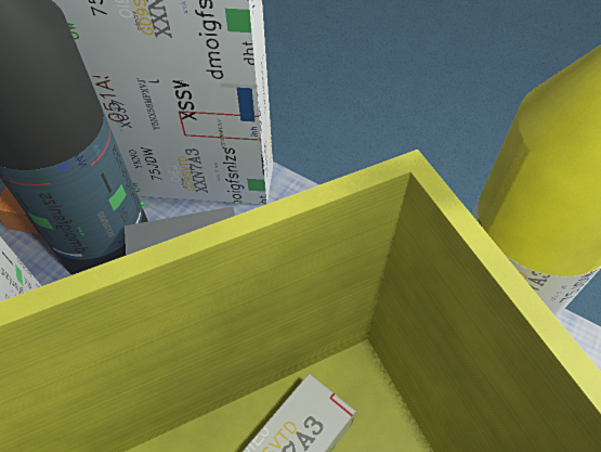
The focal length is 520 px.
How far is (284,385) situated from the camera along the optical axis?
42.7cm

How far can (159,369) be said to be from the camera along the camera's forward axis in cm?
31.9

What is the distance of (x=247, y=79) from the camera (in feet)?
1.355

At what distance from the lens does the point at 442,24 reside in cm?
229.8

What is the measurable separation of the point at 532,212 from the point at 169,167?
34.1 centimetres

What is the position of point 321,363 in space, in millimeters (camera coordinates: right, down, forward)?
(17, 116, 438)

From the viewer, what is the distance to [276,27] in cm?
228.2

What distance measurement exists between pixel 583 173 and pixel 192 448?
1.083 ft

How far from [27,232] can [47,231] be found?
11.4 centimetres

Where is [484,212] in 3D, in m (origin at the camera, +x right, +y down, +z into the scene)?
(0.117, -0.008, 0.328)

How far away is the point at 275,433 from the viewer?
369mm

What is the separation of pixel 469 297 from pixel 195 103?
0.927 ft

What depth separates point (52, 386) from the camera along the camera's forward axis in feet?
0.916

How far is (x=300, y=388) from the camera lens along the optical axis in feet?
1.272

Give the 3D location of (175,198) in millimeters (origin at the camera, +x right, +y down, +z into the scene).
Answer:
(-130, -28, 546)

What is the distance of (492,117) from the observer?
195.0cm
